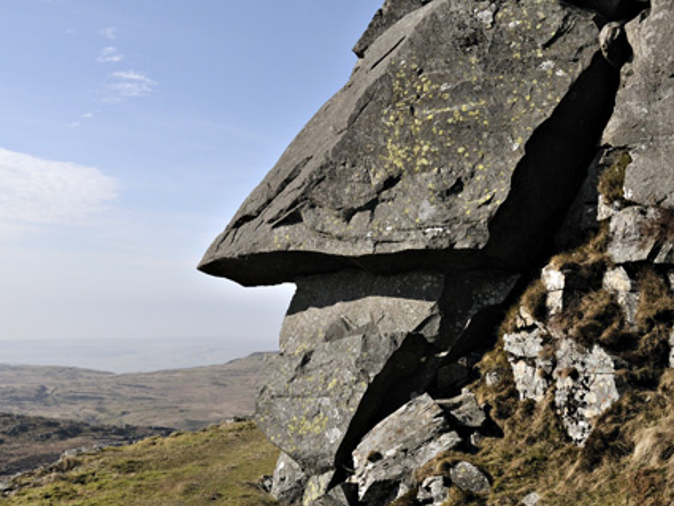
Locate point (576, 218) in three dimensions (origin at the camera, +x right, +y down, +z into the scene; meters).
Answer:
(6.81, -0.99, 18.65)

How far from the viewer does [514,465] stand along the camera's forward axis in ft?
51.3

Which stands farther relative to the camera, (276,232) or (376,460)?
(276,232)

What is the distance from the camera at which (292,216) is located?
70.9ft

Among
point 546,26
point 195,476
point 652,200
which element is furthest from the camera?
point 195,476

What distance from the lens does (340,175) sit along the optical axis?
818 inches

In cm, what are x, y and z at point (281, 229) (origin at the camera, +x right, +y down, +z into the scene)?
(-177, -78, 2180)

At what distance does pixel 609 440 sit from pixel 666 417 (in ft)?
4.42

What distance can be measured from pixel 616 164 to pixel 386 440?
32.2 ft

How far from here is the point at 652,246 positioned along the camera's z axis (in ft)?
52.4

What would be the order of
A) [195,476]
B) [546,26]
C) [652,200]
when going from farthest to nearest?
[195,476], [546,26], [652,200]

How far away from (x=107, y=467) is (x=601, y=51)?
83.2ft

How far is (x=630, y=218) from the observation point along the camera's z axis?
1683 centimetres

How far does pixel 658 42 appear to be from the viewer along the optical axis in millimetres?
17569

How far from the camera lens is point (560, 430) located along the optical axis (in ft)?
52.4

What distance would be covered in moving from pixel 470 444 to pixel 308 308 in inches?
299

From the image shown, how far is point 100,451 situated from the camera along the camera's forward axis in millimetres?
36656

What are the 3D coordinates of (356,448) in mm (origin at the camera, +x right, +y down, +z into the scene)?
(554, 5470, 19087)

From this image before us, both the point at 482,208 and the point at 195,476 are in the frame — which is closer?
the point at 482,208

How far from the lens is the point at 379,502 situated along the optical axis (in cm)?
1695

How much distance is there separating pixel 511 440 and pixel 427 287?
5006 mm

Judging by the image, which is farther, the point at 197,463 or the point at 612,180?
the point at 197,463

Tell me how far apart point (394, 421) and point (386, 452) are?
3.32ft
